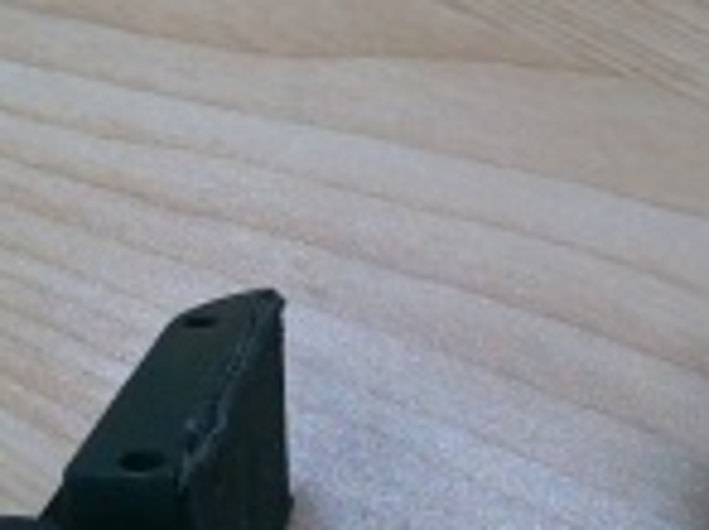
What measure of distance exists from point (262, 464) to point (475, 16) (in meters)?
0.091

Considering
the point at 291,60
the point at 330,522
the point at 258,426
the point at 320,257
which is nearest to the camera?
the point at 258,426

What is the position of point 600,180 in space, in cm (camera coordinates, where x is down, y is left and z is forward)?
(-1.1, -3.2, 13.5)

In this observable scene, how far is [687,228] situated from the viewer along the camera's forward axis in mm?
129

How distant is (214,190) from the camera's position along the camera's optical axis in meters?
0.136

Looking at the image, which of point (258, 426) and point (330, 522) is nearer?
point (258, 426)

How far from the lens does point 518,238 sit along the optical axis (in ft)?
0.424

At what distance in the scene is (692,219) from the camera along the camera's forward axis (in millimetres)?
130

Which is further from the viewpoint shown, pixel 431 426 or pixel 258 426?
pixel 431 426

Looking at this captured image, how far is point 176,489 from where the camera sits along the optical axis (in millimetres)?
67

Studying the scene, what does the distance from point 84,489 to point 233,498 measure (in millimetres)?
13

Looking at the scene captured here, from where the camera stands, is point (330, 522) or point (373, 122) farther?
point (373, 122)

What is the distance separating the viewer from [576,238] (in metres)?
0.129

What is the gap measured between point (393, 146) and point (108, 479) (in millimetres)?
81

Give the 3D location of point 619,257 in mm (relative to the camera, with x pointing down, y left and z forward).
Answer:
(-1, -33, 126)

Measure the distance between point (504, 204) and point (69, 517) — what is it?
78 millimetres

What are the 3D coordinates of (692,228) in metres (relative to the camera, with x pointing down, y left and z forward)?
(-0.004, -0.042, 0.129)

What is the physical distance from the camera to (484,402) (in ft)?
0.375

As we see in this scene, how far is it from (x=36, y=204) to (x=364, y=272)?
0.043 meters

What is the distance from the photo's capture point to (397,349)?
12.0 centimetres

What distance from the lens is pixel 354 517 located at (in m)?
0.106

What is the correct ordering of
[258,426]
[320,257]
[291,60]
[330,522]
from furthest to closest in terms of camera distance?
[291,60] > [320,257] > [330,522] > [258,426]

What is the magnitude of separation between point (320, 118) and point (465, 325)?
0.129 feet
